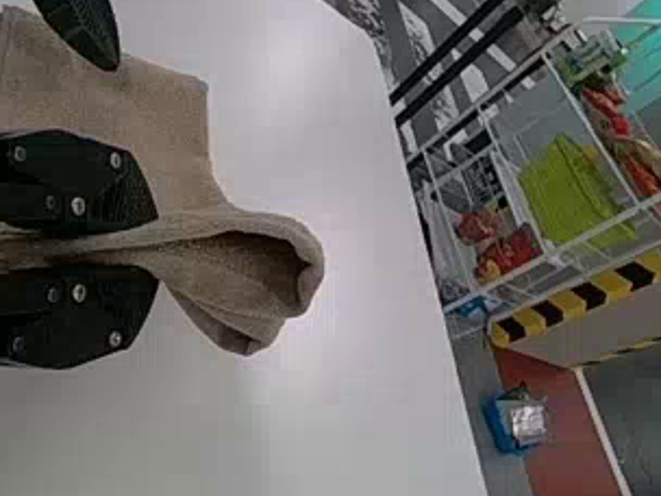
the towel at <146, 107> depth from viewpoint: 0.41 m
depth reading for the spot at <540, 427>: 1.91 m
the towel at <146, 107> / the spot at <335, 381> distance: 0.29 m
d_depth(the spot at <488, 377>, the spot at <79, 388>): 1.82 m
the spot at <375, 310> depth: 0.50 m
